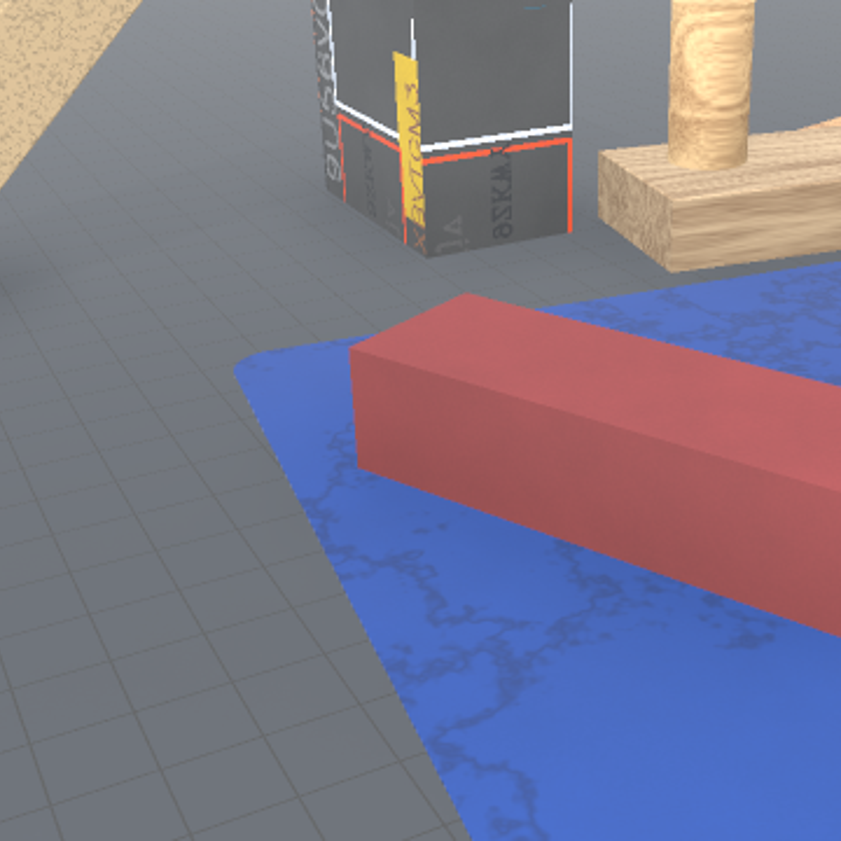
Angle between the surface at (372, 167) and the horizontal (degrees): 90
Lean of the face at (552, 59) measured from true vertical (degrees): 0
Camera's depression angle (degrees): 26
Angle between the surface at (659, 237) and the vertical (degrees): 0
